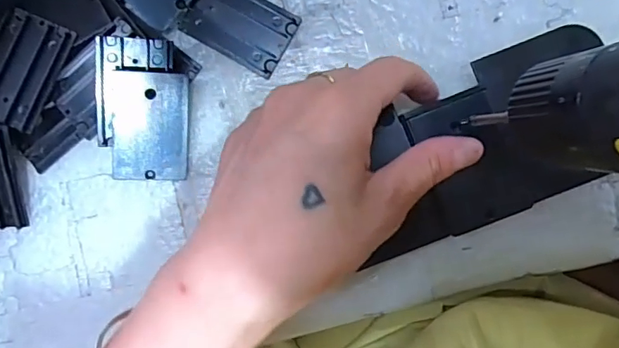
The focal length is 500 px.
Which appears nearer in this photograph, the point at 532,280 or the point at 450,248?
the point at 450,248

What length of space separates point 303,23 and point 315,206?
12.0 cm

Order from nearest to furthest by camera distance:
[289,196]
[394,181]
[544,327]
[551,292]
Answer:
[289,196] < [394,181] < [544,327] < [551,292]

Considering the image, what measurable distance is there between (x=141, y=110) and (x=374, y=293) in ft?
0.490

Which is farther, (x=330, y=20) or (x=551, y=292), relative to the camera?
(x=551, y=292)

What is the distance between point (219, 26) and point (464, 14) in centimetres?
12.6

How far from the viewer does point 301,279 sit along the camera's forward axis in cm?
17.4

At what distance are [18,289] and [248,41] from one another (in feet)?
0.586

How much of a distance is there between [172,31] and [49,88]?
6.7cm

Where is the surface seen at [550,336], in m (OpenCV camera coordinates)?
(0.114, 0.076, 0.244)

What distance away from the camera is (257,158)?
185mm

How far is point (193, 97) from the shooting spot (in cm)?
25.7

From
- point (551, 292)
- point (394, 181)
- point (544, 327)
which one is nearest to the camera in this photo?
point (394, 181)

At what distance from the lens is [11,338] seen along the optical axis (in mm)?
268

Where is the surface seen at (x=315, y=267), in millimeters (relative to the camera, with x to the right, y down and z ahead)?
(2, 32, 175)

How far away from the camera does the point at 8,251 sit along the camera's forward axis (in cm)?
27.0

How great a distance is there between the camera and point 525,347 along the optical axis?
23.2 cm

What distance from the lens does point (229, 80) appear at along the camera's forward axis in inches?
10.22

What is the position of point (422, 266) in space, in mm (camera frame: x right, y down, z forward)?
(57, 46, 256)

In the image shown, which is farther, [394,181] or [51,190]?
[51,190]

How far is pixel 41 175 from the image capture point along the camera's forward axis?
0.265 m

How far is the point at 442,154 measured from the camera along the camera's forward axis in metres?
0.209

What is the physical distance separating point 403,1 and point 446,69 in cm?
4.1
